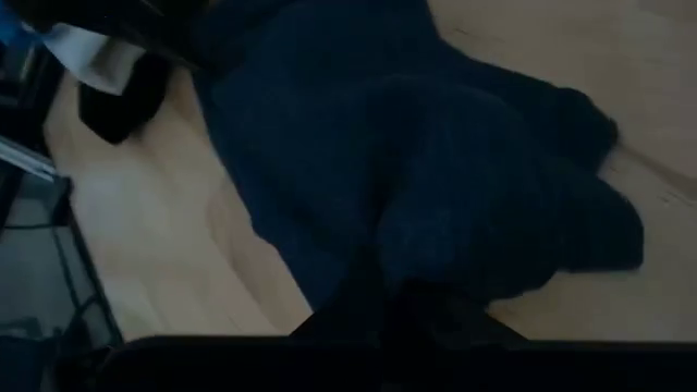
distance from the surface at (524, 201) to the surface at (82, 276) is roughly 45.1 cm
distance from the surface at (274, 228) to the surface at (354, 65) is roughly 7.9 cm
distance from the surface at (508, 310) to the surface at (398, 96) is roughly 10.2 cm
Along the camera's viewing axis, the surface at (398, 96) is 12.6 cm out.
